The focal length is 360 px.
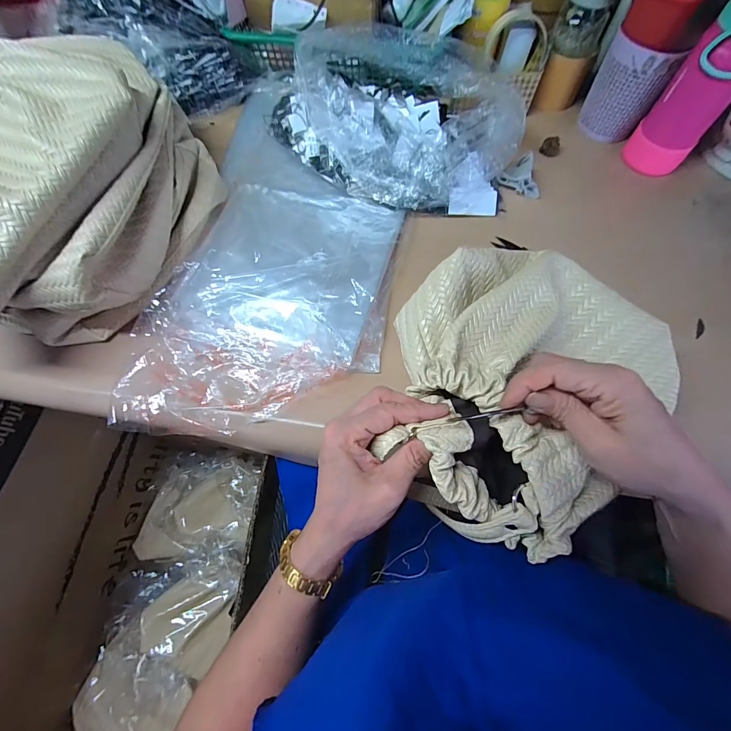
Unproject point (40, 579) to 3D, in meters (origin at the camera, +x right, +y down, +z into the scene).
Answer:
(-0.591, 0.390, 0.660)

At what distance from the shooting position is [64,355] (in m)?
0.425

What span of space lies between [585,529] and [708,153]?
22.13 inches

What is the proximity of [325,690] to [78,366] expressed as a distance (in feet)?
1.404

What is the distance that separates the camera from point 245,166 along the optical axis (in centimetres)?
51.1

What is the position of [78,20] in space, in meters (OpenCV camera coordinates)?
(-0.410, -0.493, 0.518)

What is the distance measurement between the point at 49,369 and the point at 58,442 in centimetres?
31.0

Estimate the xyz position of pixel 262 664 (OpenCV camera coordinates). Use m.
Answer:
(-0.075, 0.216, 0.263)

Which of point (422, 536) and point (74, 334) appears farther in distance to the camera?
point (74, 334)

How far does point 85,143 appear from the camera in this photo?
33.5 centimetres

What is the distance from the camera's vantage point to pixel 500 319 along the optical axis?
312 millimetres

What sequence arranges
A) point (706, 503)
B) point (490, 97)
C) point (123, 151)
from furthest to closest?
point (490, 97) → point (123, 151) → point (706, 503)

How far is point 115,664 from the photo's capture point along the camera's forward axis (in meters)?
0.777

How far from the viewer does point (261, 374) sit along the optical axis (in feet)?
1.344

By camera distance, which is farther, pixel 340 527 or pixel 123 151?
pixel 123 151

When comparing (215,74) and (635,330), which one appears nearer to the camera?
(635,330)

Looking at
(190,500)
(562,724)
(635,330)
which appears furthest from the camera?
(190,500)

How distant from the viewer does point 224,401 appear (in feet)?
1.297

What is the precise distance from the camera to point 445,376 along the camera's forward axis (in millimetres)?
272

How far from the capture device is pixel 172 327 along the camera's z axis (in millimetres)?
412

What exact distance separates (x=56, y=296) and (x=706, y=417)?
2.347 ft

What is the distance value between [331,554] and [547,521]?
151mm

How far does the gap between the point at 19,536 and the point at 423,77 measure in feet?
3.111
